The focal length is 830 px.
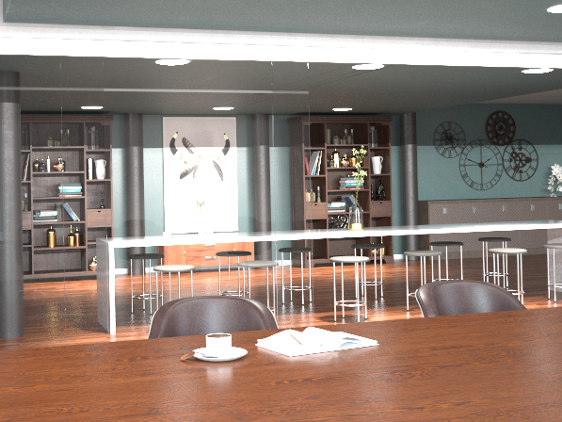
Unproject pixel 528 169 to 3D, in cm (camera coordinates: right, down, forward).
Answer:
(370, -64, 1285)

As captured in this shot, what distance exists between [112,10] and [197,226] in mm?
1384

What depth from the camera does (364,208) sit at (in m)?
11.5

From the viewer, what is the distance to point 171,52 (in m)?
4.78

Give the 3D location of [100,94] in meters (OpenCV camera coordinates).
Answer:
(-1.02, -0.66, 4.65)

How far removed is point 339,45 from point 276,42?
414 millimetres

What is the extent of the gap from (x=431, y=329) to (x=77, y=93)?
2.78m

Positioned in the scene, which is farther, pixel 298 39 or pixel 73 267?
pixel 298 39

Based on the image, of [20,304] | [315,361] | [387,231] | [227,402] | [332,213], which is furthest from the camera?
[332,213]

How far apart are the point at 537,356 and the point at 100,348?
3.73 ft

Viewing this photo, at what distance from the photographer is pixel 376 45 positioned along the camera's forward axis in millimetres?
5187

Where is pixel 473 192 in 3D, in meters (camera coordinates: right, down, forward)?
(2.80, -0.28, 12.51)

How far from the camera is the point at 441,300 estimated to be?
3183 mm

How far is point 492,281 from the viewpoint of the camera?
30.9ft

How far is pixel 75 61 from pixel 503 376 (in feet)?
10.9

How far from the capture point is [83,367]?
2.05 metres

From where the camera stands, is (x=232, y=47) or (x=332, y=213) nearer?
(x=232, y=47)

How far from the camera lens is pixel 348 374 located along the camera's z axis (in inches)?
77.7

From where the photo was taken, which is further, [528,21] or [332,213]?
[332,213]

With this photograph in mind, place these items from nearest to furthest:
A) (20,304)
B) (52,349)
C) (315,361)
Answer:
(315,361)
(52,349)
(20,304)

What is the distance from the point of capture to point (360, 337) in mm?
2370

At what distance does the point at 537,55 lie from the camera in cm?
572

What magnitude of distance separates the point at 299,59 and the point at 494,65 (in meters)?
1.39
